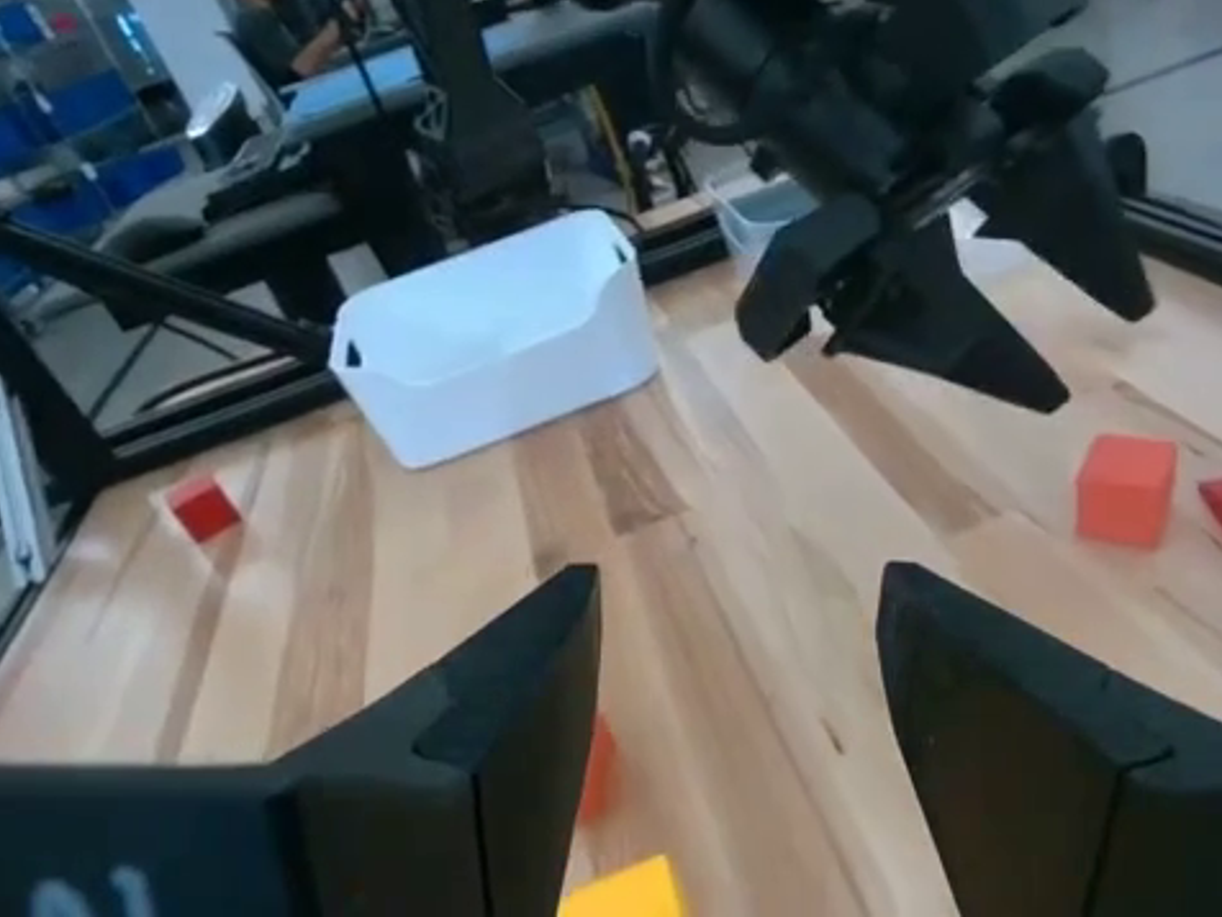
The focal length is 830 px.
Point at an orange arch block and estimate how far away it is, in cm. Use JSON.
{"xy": [1128, 471], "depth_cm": 32.1}
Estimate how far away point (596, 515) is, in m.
0.444
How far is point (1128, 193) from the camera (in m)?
0.570
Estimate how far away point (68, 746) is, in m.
0.408
